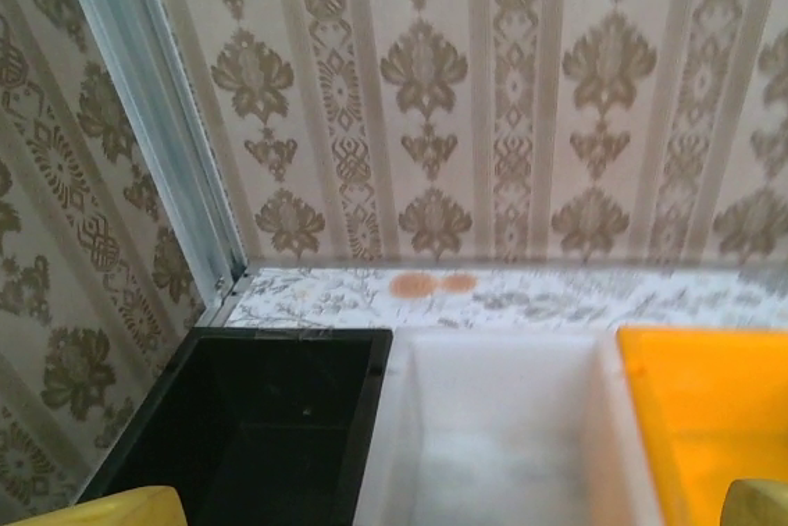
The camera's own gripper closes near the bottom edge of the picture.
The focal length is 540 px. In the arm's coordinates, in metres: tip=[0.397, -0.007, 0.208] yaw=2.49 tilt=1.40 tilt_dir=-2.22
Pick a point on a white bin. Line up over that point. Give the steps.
White bin: at (478, 491)
Going straight down, the gripper lands: below the picture
Error right in the picture ~ 0.013 m
Error up in the picture ~ 0.135 m
Picture right, in the arm's axes = (cos(yaw), sin(yaw)) = (cos(2.49), sin(2.49)) = (-0.795, 0.606)
Picture up, in the arm's axes = (-sin(yaw), cos(yaw)) = (-0.606, -0.795)
Move = error right * picture right + error up * picture up = 0.013 * (-0.795, 0.606) + 0.135 * (-0.606, -0.795) = (-0.092, -0.099) m
Goal = tip + move = (0.397, -0.007) + (-0.092, -0.099) = (0.305, -0.106) m
Distance to move = sqrt((-0.092)**2 + (-0.099)**2) = 0.135 m
Lined up to begin with (within 0.02 m)? 0.135 >= 0.02, so no
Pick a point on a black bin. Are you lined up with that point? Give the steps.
Black bin: at (257, 462)
Going straight down, the gripper lands: below the picture
Error right in the picture ~ -0.122 m
Error up in the picture ~ 0.160 m
Picture right, in the arm's axes = (cos(yaw), sin(yaw)) = (cos(2.49), sin(2.49)) = (-0.795, 0.606)
Picture up, in the arm's axes = (-sin(yaw), cos(yaw)) = (-0.606, -0.795)
Move = error right * picture right + error up * picture up = -0.122 * (-0.795, 0.606) + 0.160 * (-0.606, -0.795) = (0.000, -0.201) m
Goal = tip + move = (0.397, -0.007) + (0.000, -0.201) = (0.397, -0.208) m
Distance to move = sqrt(0.000**2 + (-0.201)**2) = 0.201 m
Lined up (within 0.02 m)? 0.201 >= 0.02, so no
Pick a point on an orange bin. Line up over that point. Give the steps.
Orange bin: at (742, 420)
Going straight down, the gripper lands: below the picture
Error right in the picture ~ 0.171 m
Error up in the picture ~ 0.162 m
Picture right, in the arm's axes = (cos(yaw), sin(yaw)) = (cos(2.49), sin(2.49)) = (-0.795, 0.606)
Picture up, in the arm's axes = (-sin(yaw), cos(yaw)) = (-0.606, -0.795)
Move = error right * picture right + error up * picture up = 0.171 * (-0.795, 0.606) + 0.162 * (-0.606, -0.795) = (-0.234, -0.025) m
Goal = tip + move = (0.397, -0.007) + (-0.234, -0.025) = (0.163, -0.032) m
Distance to move = sqrt((-0.234)**2 + (-0.025)**2) = 0.235 m
Lined up to begin with (within 0.02 m)? 0.235 >= 0.02, so no
